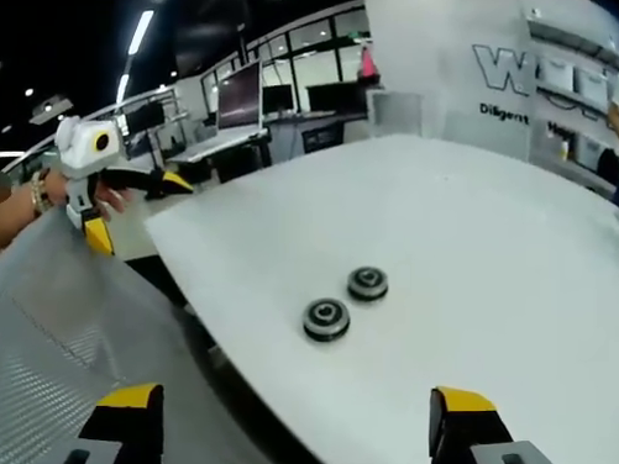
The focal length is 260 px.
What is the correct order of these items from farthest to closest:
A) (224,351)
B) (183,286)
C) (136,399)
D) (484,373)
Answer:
1. (183,286)
2. (224,351)
3. (484,373)
4. (136,399)

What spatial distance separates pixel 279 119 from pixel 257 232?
8.171ft

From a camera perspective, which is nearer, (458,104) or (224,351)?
(224,351)

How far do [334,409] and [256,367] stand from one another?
7.9cm

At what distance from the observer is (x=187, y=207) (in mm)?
586

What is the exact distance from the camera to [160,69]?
3.852 m

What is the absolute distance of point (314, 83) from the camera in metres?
3.748

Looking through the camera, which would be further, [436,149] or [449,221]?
[436,149]

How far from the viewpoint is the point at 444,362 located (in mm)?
184

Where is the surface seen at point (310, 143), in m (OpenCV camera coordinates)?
(0.017, -0.819, 2.319)

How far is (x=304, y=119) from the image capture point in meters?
2.282

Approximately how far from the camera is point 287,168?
2.505ft

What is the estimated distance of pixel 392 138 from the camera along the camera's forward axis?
110.6 centimetres

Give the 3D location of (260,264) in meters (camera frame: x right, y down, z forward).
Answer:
(-0.066, 0.043, 0.342)

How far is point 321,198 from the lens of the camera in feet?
1.704

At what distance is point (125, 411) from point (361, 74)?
9.419ft

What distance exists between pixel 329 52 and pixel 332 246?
404.6 centimetres

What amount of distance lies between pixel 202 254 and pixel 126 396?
32.9 cm

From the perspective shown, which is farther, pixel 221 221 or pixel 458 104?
pixel 458 104

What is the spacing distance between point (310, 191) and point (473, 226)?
33.4 centimetres

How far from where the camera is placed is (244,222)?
1.525ft

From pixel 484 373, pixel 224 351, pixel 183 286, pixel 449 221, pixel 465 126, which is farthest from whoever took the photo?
pixel 465 126

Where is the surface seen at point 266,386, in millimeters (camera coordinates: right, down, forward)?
(-35, 127, 186)
